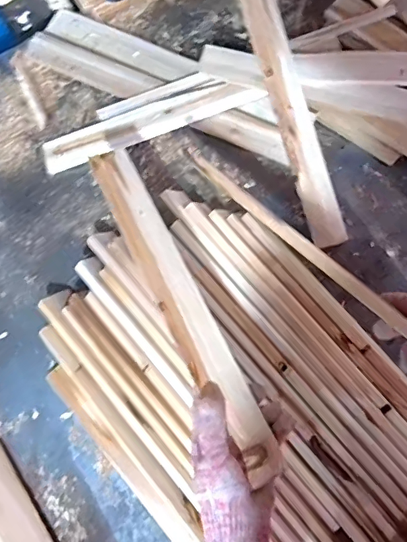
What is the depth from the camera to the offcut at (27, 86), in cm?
81.2
